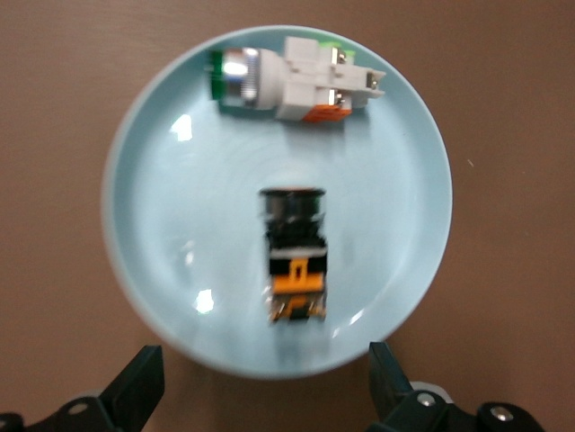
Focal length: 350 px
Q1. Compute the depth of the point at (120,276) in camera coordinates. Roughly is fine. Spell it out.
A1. Nineteen centimetres

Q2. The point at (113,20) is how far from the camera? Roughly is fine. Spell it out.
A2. Seventeen centimetres

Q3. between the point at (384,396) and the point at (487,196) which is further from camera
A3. The point at (487,196)

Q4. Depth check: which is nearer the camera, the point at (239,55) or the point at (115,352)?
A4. The point at (239,55)

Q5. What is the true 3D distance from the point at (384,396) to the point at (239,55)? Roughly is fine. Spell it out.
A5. Fifteen centimetres

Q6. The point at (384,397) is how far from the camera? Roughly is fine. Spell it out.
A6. Twelve centimetres

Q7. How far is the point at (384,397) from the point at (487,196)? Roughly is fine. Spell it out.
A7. Sixteen centimetres

